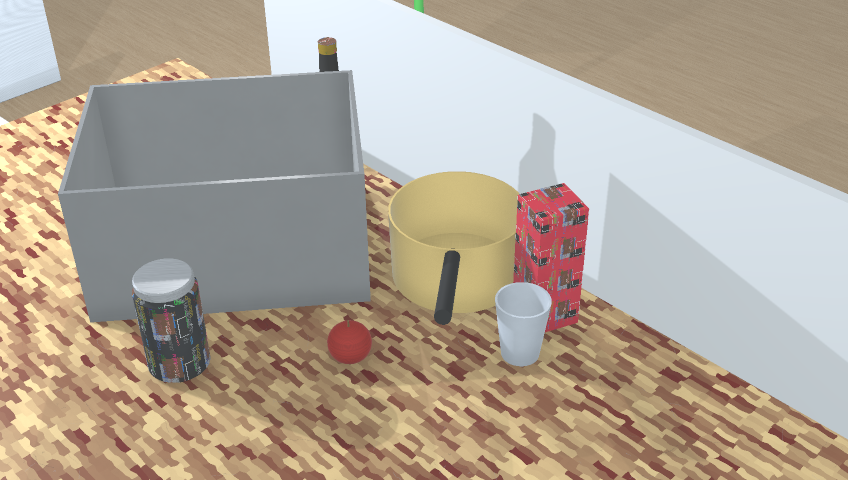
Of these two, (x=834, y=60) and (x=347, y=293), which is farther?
(x=834, y=60)

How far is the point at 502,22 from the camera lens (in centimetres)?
428.0

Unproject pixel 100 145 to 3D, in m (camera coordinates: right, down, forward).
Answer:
(-0.497, -0.145, 1.648)

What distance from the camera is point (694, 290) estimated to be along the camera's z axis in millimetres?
1744

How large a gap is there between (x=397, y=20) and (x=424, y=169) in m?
0.307

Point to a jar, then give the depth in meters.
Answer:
(171, 320), 1.356 meters

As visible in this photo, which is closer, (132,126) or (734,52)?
(132,126)

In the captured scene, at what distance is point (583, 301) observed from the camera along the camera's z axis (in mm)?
1554

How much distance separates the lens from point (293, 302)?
154.5 centimetres

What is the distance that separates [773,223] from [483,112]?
1.914 feet

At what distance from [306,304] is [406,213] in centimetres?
20.9

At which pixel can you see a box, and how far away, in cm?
(552, 248), 141.3 cm

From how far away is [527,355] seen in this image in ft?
4.697

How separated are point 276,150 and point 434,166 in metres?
0.461

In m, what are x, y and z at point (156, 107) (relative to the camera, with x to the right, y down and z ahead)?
(-0.415, -0.206, 1.663)

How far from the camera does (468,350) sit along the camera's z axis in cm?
147.2

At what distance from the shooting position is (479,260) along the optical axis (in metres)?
1.481

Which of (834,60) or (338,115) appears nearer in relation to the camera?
(338,115)

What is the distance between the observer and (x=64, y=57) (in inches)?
160.00
